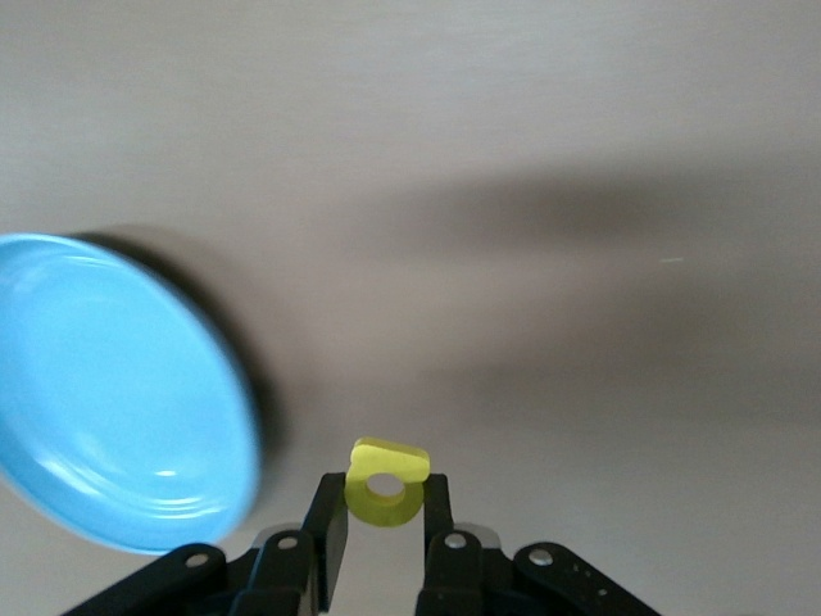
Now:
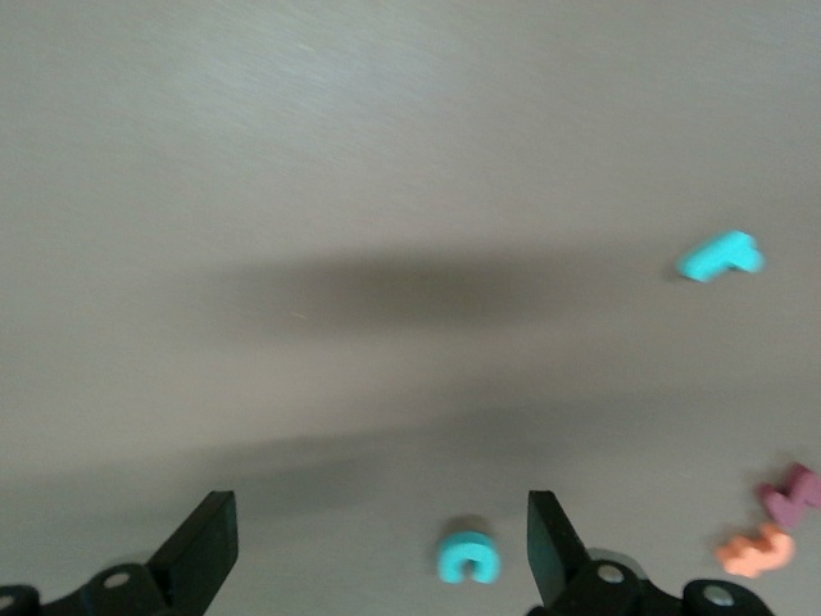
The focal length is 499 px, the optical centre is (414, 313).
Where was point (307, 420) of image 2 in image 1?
[617, 523]
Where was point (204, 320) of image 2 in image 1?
[545, 445]
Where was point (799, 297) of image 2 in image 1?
out of view
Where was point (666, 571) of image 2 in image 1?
out of view
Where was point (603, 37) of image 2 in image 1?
out of view
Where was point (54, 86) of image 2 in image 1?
[457, 281]
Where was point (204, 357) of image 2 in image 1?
[541, 470]
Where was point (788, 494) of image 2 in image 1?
out of view
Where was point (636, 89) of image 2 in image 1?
out of view
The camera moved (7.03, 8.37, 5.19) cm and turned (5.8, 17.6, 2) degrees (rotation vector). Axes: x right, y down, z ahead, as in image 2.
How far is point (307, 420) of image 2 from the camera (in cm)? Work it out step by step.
Same point in image 1: (617, 523)
Lens distortion: small
Corrected for the turn = (617, 523) rotated by (-5.8, -17.6, -2) degrees = (466, 562)
Disparity in x = 466 − 307 = 159 px
Pixels from centre = 466 − 414 = 52 px
Depth = (focal length × move right − pixels from centre × move ahead) / disparity = (499 × 7.03 − 52 × 5.19) / 159 = (3507.97 − 269.88) / 159 = 3238.09 / 159 = 20.4 cm
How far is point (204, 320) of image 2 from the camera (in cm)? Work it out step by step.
Same point in image 1: (545, 445)
Lens distortion: small
Corrected for the turn = (545, 445) rotated by (-5.8, -17.6, -2) degrees = (396, 494)
Disparity in x = 396 − 204 = 192 px
Pixels from centre = 396 − 414 = -18 px
Depth = (focal length × move right − pixels from centre × move ahead) / disparity = (499 × 7.03 − (-18) × 5.19) / 192 = (3507.97 − (-93.42)) / 192 = 3601.39 / 192 = 18.8 cm
